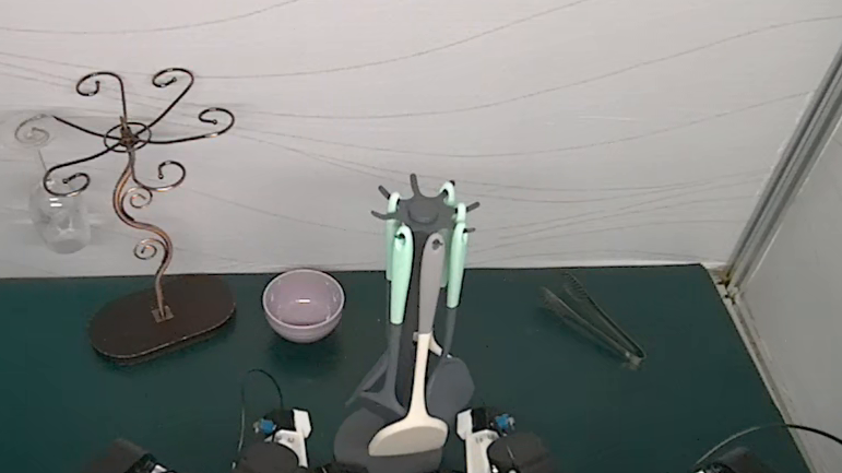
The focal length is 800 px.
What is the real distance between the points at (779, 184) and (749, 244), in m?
0.11
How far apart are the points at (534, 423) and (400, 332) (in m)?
0.21
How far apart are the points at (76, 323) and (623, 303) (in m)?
0.81
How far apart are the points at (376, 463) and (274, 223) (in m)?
0.43
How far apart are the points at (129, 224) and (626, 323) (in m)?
0.72
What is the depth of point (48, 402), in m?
1.05
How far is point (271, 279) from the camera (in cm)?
114.0
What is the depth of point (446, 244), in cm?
73.0
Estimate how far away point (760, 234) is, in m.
1.18
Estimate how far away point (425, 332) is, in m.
0.78
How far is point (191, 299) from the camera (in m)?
1.16
